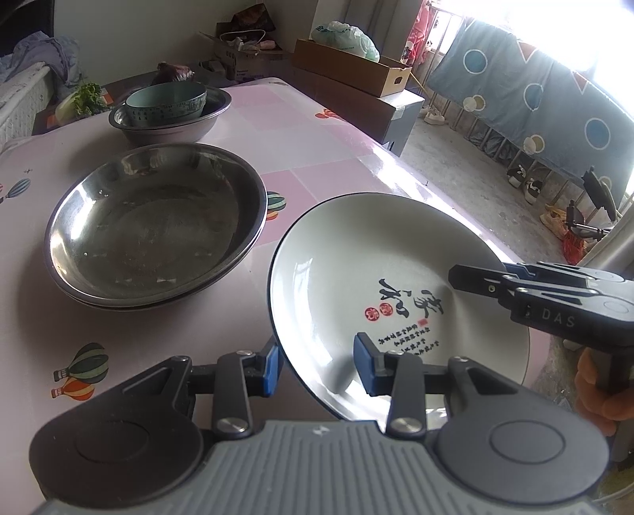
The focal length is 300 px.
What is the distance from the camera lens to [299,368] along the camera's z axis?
130mm

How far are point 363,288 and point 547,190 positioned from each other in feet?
7.690

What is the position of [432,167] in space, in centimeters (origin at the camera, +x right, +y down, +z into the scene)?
(65.8, -59.7, 155.5)

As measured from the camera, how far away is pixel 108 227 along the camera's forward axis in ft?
0.731

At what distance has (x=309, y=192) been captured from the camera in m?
0.316

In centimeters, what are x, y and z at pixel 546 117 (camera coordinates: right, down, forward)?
(164.1, -110.8, 144.1)

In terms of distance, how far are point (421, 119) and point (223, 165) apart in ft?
7.808

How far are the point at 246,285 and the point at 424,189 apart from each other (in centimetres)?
27.8

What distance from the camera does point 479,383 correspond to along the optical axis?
0.255 feet

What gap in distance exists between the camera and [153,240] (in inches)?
8.97

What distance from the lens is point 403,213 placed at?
21.9cm

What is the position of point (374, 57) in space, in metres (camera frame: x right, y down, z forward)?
(0.218, -0.848, 0.939)

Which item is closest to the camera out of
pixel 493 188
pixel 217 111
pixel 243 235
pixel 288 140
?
pixel 243 235

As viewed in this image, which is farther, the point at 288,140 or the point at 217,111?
the point at 288,140

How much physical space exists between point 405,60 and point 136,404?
296.3 cm

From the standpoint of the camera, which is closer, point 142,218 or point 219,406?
point 219,406

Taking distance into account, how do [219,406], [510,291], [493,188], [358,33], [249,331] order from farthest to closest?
[493,188] > [358,33] > [249,331] > [510,291] > [219,406]

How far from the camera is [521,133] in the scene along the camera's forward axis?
1.669 metres

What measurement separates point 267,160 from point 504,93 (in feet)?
7.548

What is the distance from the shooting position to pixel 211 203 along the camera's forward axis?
0.855 feet

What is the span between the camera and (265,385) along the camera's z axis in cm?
9.9

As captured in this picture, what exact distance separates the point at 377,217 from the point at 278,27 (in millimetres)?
1782

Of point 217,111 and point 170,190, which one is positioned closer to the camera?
point 170,190
